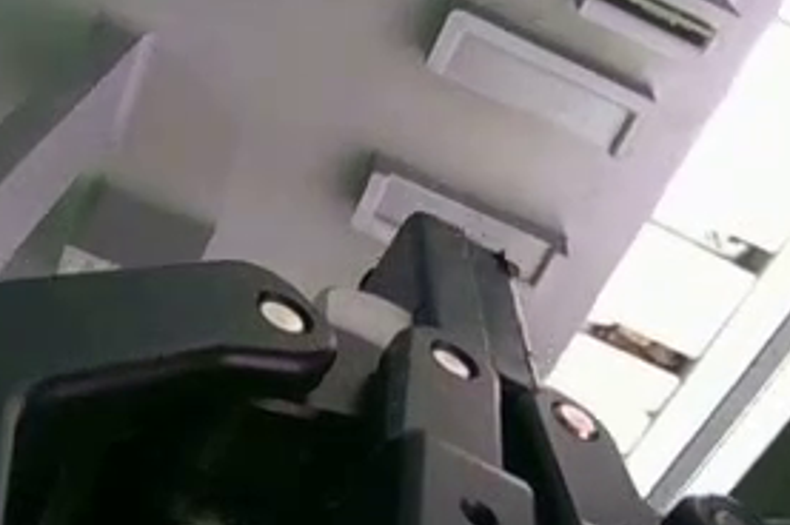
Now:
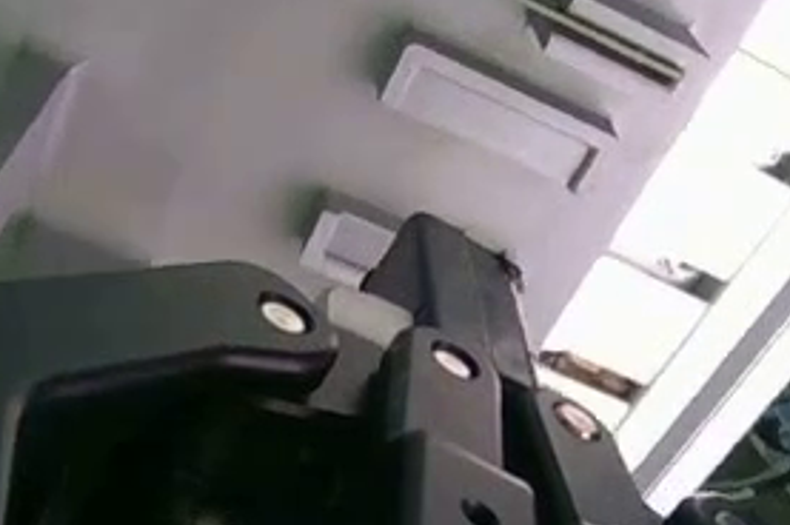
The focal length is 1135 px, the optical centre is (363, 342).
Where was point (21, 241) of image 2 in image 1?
[93, 203]
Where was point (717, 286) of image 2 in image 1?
[765, 259]
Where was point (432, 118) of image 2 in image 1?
[476, 83]
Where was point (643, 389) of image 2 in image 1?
[691, 364]
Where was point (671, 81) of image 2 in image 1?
[704, 41]
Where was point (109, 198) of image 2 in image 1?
[176, 163]
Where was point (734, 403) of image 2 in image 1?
[784, 378]
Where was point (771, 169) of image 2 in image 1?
out of view
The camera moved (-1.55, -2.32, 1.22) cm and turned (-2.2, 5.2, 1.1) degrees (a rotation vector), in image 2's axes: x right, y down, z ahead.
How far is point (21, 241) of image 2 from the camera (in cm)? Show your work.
Same point in image 1: (93, 203)
Lens distortion: small
Without the rotation = (93, 203) rotated by (2.2, -5.2, -1.1) degrees = (-24, 161)
Disparity in y = 161 - 241 = -80 px
Pixels from centre = 161 - 342 = -181 px
Depth = (focal length * move down - pixels from centre * move ahead) / disparity = (1135 * (-2.32) - (-181) * 1.22) / (-80) = (-2633.2 - (-220.82)) / (-80) = -2412.38 / (-80) = 30.2 cm
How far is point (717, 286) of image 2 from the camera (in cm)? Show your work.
Same point in image 1: (765, 259)
Lens distortion: small
Without the rotation = (765, 259) rotated by (2.2, -5.2, -1.1) degrees = (652, 211)
Disparity in y = 211 - 286 = -75 px
Pixels from centre = 211 - 342 = -131 px
Depth = (focal length * move down - pixels from centre * move ahead) / disparity = (1135 * (-2.32) - (-131) * 1.22) / (-75) = (-2633.2 - (-159.82)) / (-75) = -2473.38 / (-75) = 33.0 cm
